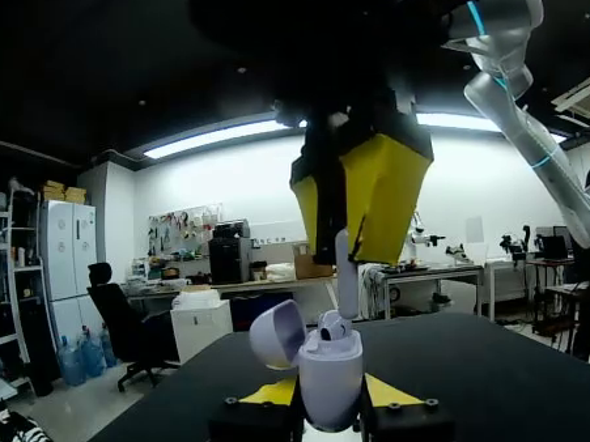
(1) what depth is the point at (480, 249) at
(Unit: feet) Reply in plain English.
Solution: In this image, the depth of the point at (480, 249) is roughly 8 feet.
(2) Which one is more in the foreground, the point at (105, 198) or the point at (217, 288)? Reply in plain English.
Solution: Looking at the point at (105, 198) and the point at (217, 288), the camera sits closer to the point at (217, 288).
(3) Which has the larger depth value, the point at (179, 326) or the point at (170, 260)? Reply in plain English.
Solution: Of the two, the point at (179, 326) and the point at (170, 260), the farther is the point at (170, 260).
(4) what is the distance from camera to the point at (145, 191) minus the distance to the point at (181, 301)
(Unit: feet) Reply in plain English.
Solution: How much farther the point at (145, 191) is than the point at (181, 301) from the camera: 5 feet.
(5) From the point at (181, 301), how far is the point at (105, 198), in feet? Reply in plain English.
Solution: As the crow flies, the point at (181, 301) to the point at (105, 198) is 7 feet.
